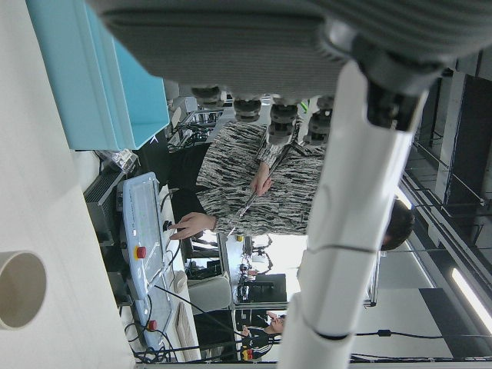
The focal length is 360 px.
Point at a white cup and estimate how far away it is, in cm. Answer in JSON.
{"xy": [23, 274], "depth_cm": 40.4}
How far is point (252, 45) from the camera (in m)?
0.08
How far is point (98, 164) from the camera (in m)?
0.87
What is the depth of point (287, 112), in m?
0.15
